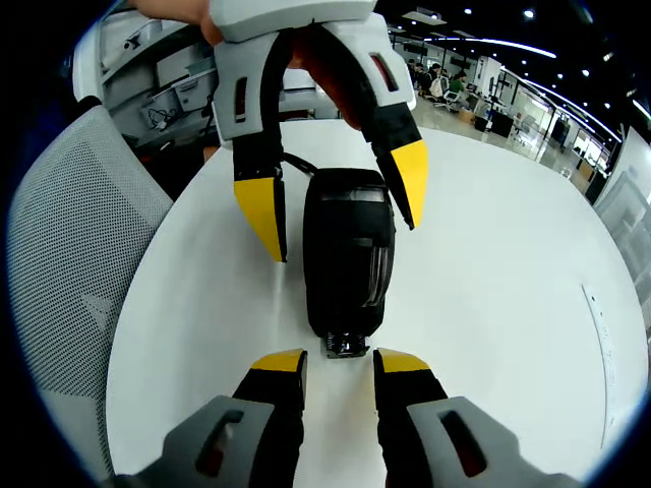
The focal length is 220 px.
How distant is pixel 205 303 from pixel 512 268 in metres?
0.29

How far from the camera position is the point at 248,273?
16.4 centimetres

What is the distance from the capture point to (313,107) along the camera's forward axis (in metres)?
0.77

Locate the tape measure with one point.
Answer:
[600,351]

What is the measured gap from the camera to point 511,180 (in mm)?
295

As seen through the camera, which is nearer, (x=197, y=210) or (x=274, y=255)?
(x=274, y=255)

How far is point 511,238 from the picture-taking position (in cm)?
19.6

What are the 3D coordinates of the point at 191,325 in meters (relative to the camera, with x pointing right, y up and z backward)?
(-0.109, -0.059, -0.132)

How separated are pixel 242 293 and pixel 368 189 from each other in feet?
0.39

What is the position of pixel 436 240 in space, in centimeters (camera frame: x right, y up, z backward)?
(9.9, 0.8, -19.0)

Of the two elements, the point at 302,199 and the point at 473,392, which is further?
the point at 302,199

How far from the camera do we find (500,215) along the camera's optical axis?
223mm

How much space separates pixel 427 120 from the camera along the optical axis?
2.77 metres

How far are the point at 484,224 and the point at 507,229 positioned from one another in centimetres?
3.9

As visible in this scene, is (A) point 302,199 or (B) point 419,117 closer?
(A) point 302,199

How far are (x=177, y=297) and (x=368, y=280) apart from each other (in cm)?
15.9

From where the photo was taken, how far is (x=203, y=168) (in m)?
0.28

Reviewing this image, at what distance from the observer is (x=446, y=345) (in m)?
0.13
